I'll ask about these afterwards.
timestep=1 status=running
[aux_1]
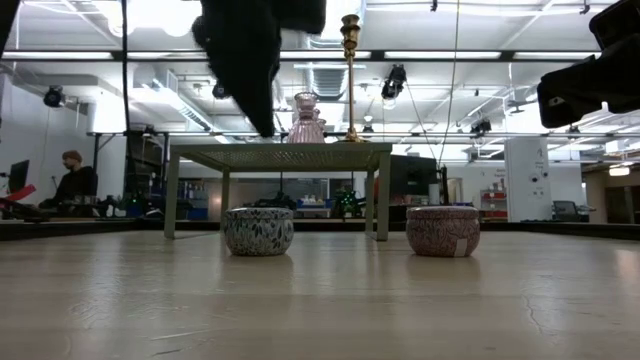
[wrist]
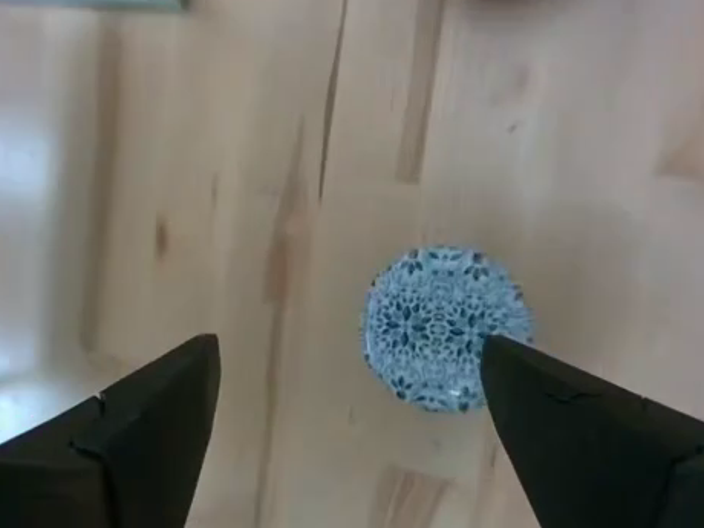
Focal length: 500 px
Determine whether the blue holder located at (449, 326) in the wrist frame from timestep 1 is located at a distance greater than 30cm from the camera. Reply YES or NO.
NO

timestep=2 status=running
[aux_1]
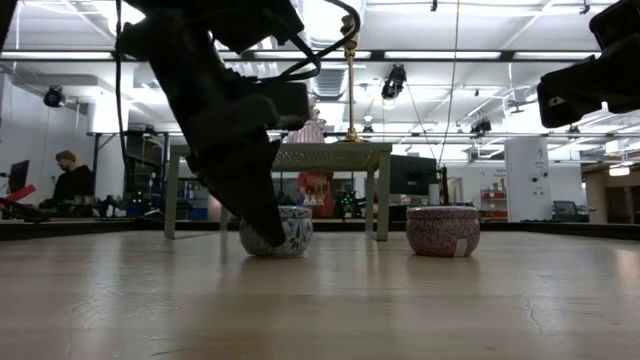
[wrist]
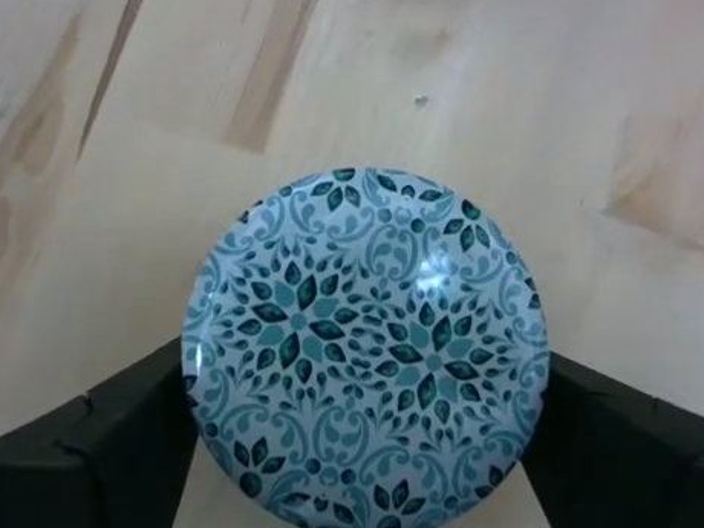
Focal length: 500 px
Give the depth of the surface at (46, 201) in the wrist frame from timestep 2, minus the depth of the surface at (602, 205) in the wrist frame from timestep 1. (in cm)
-11.8cm

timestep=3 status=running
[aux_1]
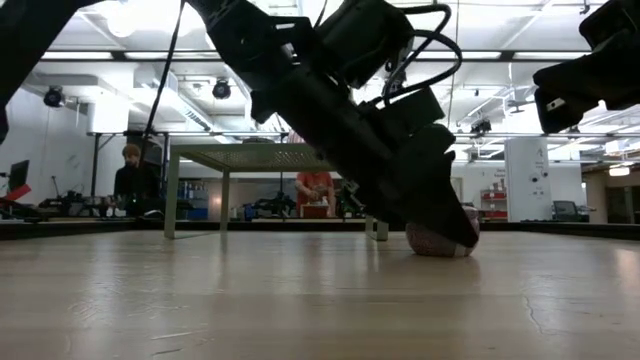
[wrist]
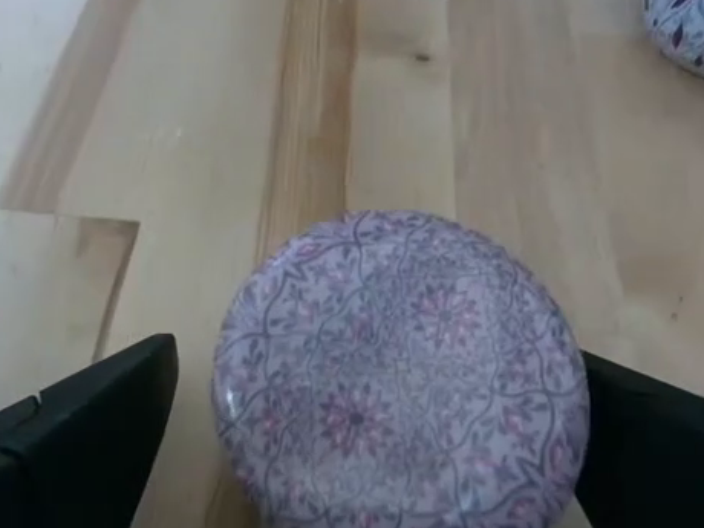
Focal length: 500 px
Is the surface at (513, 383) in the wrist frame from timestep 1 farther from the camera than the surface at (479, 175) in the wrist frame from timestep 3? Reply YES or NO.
NO

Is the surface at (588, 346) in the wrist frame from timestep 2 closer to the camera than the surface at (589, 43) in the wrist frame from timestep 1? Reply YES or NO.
YES

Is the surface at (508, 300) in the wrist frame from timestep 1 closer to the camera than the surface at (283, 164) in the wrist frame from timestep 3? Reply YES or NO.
NO

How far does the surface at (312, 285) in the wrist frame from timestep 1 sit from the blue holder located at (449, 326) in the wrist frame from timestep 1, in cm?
approximately 8.5cm

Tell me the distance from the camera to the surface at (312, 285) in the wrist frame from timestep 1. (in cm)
approximately 27.4cm

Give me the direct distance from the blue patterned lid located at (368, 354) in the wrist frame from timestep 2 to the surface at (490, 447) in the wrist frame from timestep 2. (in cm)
approximately 2.4cm

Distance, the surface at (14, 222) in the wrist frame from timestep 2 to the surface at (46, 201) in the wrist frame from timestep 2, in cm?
approximately 1.1cm

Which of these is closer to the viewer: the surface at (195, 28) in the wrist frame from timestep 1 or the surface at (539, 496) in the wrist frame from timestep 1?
the surface at (539, 496) in the wrist frame from timestep 1

